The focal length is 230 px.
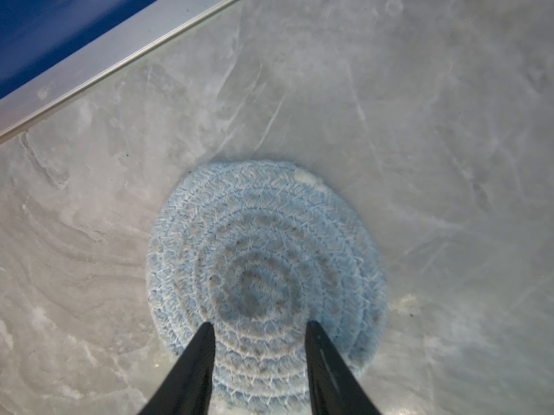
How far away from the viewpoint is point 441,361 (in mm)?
99

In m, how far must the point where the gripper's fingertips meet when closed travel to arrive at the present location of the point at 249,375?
0.025

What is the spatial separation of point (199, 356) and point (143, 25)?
0.147 metres

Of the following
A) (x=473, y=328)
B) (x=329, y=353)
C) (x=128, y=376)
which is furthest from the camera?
(x=128, y=376)

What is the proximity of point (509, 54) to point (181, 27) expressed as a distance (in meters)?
0.136

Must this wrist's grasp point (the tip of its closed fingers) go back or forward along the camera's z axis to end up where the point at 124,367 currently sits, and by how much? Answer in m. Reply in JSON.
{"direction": "forward", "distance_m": 0.023}

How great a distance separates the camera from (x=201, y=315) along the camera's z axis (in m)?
0.107

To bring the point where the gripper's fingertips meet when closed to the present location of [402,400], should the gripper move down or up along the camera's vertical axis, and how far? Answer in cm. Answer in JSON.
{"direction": "down", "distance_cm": 2.6}

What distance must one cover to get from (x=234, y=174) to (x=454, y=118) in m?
0.090

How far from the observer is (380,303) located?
101 millimetres

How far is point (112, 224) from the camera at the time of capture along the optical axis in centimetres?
11.6

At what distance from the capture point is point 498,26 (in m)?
0.091

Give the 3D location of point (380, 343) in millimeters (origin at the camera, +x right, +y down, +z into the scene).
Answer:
(42, 53, 102)

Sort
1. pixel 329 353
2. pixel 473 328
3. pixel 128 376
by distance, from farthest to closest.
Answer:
pixel 128 376 > pixel 473 328 > pixel 329 353

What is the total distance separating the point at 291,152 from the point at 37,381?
0.188m

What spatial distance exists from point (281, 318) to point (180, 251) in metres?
0.054

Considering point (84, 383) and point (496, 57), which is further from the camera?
point (84, 383)

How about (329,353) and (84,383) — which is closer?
(329,353)

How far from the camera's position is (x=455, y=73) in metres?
0.094

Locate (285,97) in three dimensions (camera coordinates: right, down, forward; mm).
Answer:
(3, -46, 102)

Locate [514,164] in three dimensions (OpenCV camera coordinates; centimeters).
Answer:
(8.7, -1.5, 9.3)

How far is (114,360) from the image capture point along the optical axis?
11.9 centimetres

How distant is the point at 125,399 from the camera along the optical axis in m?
0.119

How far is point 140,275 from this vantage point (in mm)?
114

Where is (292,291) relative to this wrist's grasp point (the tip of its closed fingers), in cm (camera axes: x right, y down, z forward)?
(1.5, -1.5, 0.5)

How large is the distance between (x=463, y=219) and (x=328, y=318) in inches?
2.52
